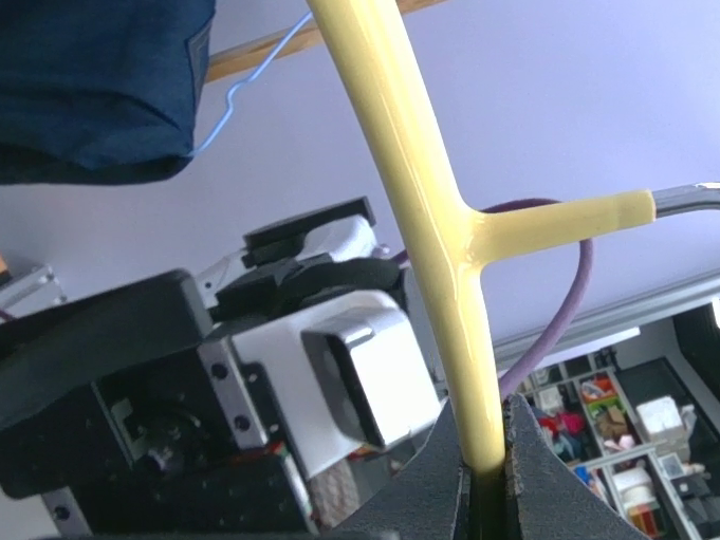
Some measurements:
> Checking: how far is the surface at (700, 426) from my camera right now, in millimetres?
Roughly 4536 mm
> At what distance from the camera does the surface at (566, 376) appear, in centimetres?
Roughly 534.5 cm
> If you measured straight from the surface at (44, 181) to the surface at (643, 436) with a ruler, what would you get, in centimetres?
Roughly 487.3 cm
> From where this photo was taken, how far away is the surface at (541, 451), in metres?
Roughly 0.101 m
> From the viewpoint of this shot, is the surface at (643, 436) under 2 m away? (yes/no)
No
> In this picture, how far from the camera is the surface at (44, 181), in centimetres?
Roughly 63.9 cm
